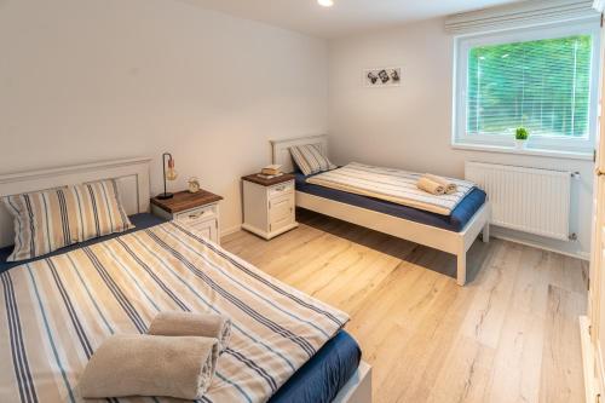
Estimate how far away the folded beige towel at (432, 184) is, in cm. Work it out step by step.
Endpoints: (416, 181), (444, 191)
True size ≈ 25.9 cm
Apparent size = √((444 - 416)² + (191 - 181)²) = 30 px
Focal length ≈ 350 px
Depth = focal length × true size / apparent size = 350 × 25.9 / 30 = 302.2 cm
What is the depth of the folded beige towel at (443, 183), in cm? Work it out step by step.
Endpoints: (425, 173), (454, 192)
True size ≈ 30.0 cm
Apparent size = √((454 - 425)² + (192 - 173)²) = 35 px
Depth = focal length × true size / apparent size = 350 × 30.0 / 35 = 300.0 cm
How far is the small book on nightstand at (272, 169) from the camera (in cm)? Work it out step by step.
Endpoints: (260, 172), (282, 172)
True size ≈ 22.9 cm
Apparent size = 282 - 260 = 22 px
Depth = focal length × true size / apparent size = 350 × 22.9 / 22 = 364.3 cm
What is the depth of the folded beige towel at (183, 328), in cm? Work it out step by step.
Endpoints: (152, 318), (228, 337)
True size ≈ 27.9 cm
Apparent size = √((228 - 152)² + (337 - 318)²) = 78 px
Depth = focal length × true size / apparent size = 350 × 27.9 / 78 = 125.2 cm
